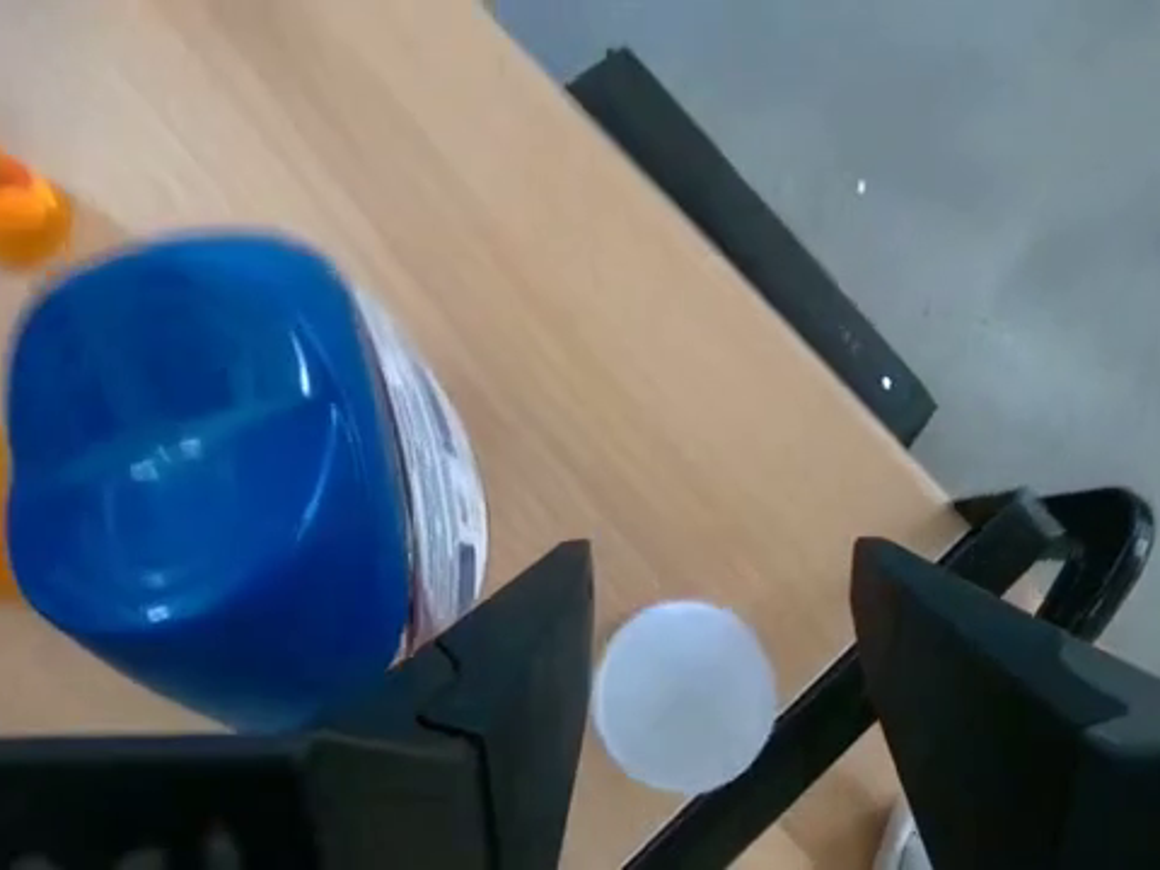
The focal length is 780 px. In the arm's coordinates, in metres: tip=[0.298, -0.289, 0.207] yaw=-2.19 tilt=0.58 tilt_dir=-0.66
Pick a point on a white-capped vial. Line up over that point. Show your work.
White-capped vial: at (682, 689)
Where the gripper would land: (700, 584)
Gap right in the image ≈ -0.008 m
Gap up in the image ≈ -0.017 m
Image right, in the arm's axes = (cos(yaw), sin(yaw)) = (cos(-2.19), sin(-2.19)) = (-0.580, -0.814)
Image up, in the arm's axes = (-sin(yaw), cos(yaw)) = (0.814, -0.580)
Move = gap right * image right + gap up * image up = -0.008 * (-0.580, -0.814) + (-0.017) * (0.814, -0.580) = (-0.009, 0.016) m
Goal = tip + move = (0.298, -0.289) + (-0.009, 0.016) = (0.289, -0.273) m
Distance to move = sqrt((-0.009)^2 + 0.016^2) = 0.018 m
Lined up to begin with (within 0.02 m)? 0.018 < 0.02, so yes
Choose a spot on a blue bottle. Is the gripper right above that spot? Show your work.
Blue bottle: at (199, 472)
Where the gripper would land: (700, 584)
Gap right in the image ≈ -0.062 m
Gap up in the image ≈ 0.009 m
Image right, in the arm's axes = (cos(yaw), sin(yaw)) = (cos(-2.19), sin(-2.19)) = (-0.580, -0.814)
Image up, in the arm's axes = (-sin(yaw), cos(yaw)) = (0.814, -0.580)
Move = gap right * image right + gap up * image up = -0.062 * (-0.580, -0.814) + 0.009 * (0.814, -0.580) = (0.043, 0.045) m
Goal = tip + move = (0.298, -0.289) + (0.043, 0.045) = (0.341, -0.244) m
Distance to move = sqrt(0.043^2 + 0.045^2) = 0.062 m
Lined up (within 0.02 m)? 0.062 >= 0.02, so no
